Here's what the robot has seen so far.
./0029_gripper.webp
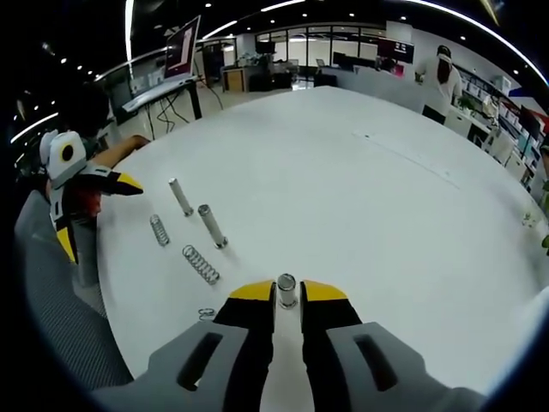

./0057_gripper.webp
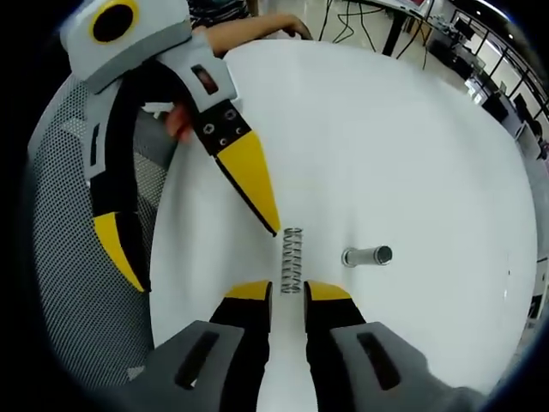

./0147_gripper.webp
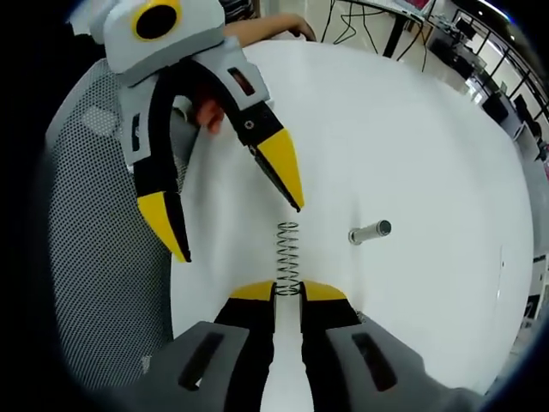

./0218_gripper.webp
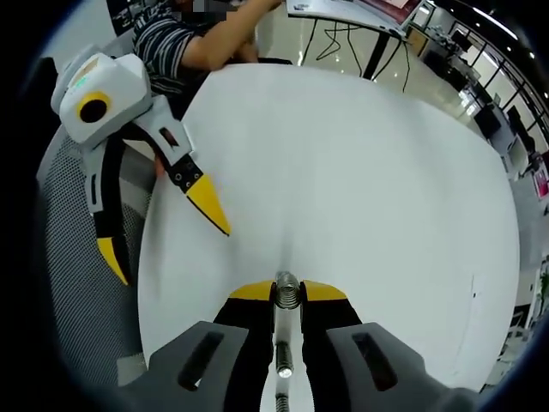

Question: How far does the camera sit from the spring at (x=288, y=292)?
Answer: 10.5 cm

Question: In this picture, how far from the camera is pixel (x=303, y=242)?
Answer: 19.7 cm

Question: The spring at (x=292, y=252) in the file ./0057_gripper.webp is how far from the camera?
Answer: 14.0 cm

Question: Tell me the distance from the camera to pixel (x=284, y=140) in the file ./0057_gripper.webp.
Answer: 17.8 cm

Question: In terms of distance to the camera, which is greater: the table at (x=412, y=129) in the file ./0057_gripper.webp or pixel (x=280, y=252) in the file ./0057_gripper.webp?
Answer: the table at (x=412, y=129) in the file ./0057_gripper.webp

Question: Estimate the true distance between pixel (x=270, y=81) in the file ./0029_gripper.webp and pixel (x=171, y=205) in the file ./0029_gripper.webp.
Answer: 489.6 cm

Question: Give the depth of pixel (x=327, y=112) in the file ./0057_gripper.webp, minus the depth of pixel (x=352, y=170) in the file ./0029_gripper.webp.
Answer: -9.4 cm

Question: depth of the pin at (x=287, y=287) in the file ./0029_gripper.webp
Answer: 11.7 cm

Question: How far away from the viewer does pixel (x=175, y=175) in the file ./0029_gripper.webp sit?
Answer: 30.3 cm

